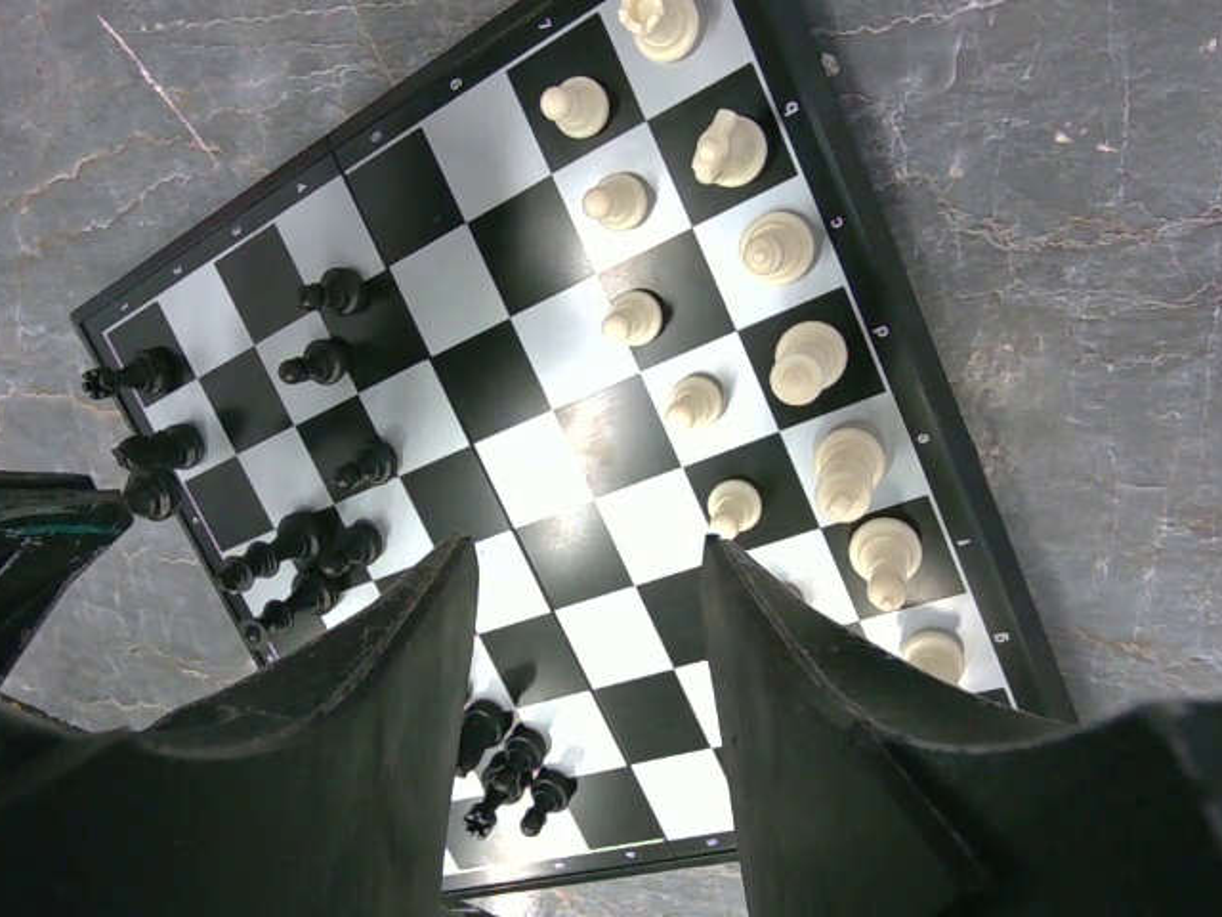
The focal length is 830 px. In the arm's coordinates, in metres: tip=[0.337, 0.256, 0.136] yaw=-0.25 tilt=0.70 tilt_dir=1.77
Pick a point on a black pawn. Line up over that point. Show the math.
Black pawn: at (323, 363)
Spot straight below the gripper: (710, 430)
Gap right in the image ≈ -0.130 m
Gap up in the image ≈ 0.015 m
Image right, in the arm's axes = (cos(yaw), sin(yaw)) = (cos(-0.25), sin(-0.25)) = (0.969, -0.247)
Image up, in the arm's axes = (-sin(yaw), cos(yaw)) = (0.247, 0.969)
Move = gap right × image right + gap up × image up = -0.130 × (0.969, -0.247) + 0.015 × (0.247, 0.969) = (-0.122, 0.047) m
Target = tip + move = (0.337, 0.256) + (-0.122, 0.047) = (0.215, 0.303) m
Length of the move = √((-0.122)² + 0.047²) = 0.131 m
Already lined up (within 0.02 m)? 0.131 ≥ 0.02, so no
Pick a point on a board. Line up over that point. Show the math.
Board: at (514, 405)
Spot straight below the gripper: (710, 430)
Gap right in the image ≈ -0.064 m
Gap up in the image ≈ 0.003 m
Image right, in the arm's axes = (cos(yaw), sin(yaw)) = (cos(-0.25), sin(-0.25)) = (0.969, -0.247)
Image up, in the arm's axes = (-sin(yaw), cos(yaw)) = (0.247, 0.969)
Move = gap right × image right + gap up × image up = -0.064 × (0.969, -0.247) + 0.003 × (0.247, 0.969) = (-0.061, 0.019) m
Target = tip + move = (0.337, 0.256) + (-0.061, 0.019) = (0.276, 0.275) m
Length of the move = √((-0.061)² + 0.019²) = 0.064 m
Already lined up (within 0.02 m)? 0.064 ≥ 0.02, so no
